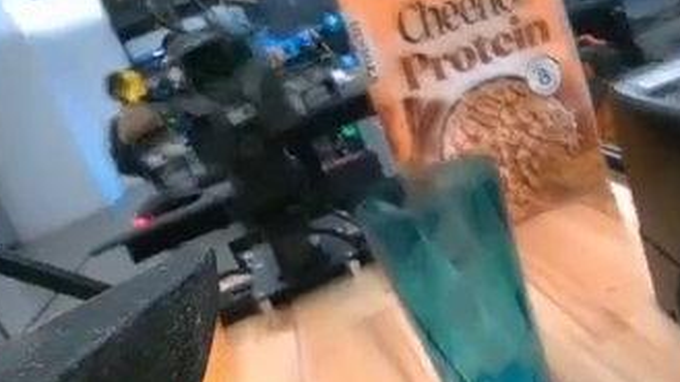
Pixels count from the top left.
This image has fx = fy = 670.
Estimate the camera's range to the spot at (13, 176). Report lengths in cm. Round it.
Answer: approx. 541 centimetres
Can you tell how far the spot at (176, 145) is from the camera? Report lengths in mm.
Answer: approx. 610 millimetres
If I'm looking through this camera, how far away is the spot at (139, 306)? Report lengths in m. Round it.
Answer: approx. 0.08 metres
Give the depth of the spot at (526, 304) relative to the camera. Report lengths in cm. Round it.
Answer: approx. 40 centimetres
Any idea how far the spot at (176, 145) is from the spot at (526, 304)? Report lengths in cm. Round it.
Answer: approx. 35 centimetres
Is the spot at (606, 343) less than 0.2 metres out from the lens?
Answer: no
